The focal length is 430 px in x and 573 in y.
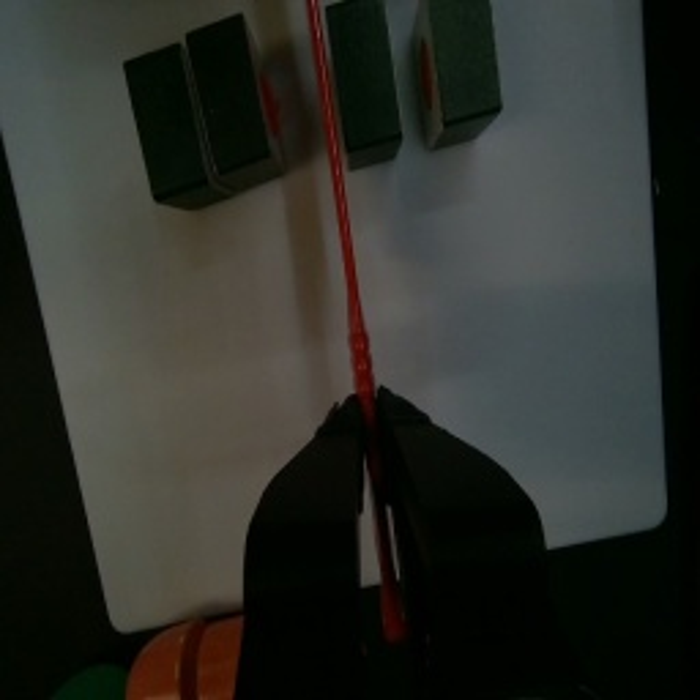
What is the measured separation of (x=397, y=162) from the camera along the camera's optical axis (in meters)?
0.179

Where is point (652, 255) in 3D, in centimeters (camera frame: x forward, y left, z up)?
(17.9, -12.7, 3.0)

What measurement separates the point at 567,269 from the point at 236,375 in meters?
0.149

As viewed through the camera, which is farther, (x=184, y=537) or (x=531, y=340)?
(x=184, y=537)

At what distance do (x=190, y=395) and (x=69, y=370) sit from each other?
0.058 metres

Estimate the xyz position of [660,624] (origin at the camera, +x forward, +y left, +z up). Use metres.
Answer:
(0.199, -0.145, -0.097)

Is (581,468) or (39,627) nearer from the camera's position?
(581,468)

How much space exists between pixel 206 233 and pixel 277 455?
8.1 cm

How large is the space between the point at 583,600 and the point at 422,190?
0.529ft

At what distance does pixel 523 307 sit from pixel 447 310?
3.3 centimetres

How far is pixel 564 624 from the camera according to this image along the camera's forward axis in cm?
20.2

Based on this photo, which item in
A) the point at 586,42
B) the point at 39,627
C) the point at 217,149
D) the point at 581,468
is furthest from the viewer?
the point at 39,627

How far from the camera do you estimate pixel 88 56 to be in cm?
18.1

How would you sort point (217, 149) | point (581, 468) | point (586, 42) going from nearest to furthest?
1. point (217, 149)
2. point (586, 42)
3. point (581, 468)

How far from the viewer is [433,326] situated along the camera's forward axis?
0.187 metres

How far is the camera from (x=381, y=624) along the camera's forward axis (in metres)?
0.207

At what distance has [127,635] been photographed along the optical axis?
215mm

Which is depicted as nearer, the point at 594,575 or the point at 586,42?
the point at 586,42

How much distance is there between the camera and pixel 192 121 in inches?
5.57

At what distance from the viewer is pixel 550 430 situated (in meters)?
0.190

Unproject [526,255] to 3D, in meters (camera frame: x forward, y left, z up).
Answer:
(0.182, -0.074, 0.030)

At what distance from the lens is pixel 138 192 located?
0.187m
